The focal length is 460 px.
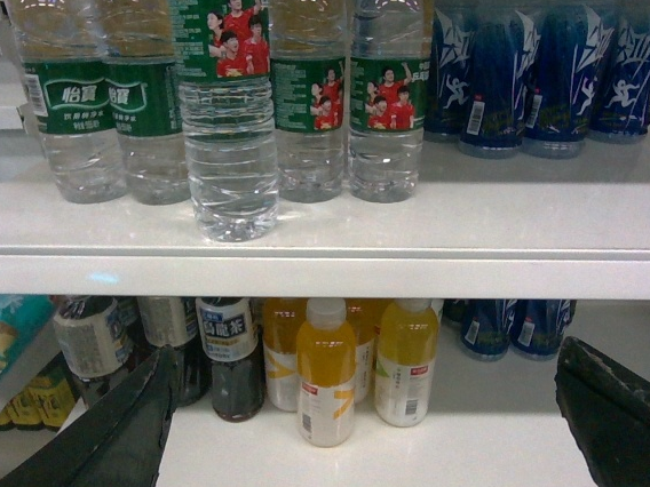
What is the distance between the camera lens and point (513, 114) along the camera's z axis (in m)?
0.493

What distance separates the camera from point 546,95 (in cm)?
49.4

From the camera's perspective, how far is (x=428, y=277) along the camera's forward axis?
325mm

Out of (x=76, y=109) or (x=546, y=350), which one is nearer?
(x=76, y=109)

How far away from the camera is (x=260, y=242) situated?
1.098 ft

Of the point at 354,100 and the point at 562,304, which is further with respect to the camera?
the point at 562,304

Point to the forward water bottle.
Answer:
(228, 106)

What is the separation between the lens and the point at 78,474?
0.064 metres

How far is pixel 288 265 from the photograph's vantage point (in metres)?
0.322

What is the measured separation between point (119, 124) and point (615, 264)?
0.386 m

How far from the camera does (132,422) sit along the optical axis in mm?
77

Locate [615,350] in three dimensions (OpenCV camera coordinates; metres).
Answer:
(0.424, 0.157, 0.666)

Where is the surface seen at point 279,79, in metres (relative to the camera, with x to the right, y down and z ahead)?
(-0.035, -0.125, 0.351)

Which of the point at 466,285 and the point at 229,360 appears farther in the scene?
the point at 229,360

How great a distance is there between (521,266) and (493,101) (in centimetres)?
24.0

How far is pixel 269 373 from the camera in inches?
21.06

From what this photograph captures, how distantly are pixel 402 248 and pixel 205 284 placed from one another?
0.143 metres

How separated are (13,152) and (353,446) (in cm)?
61.3
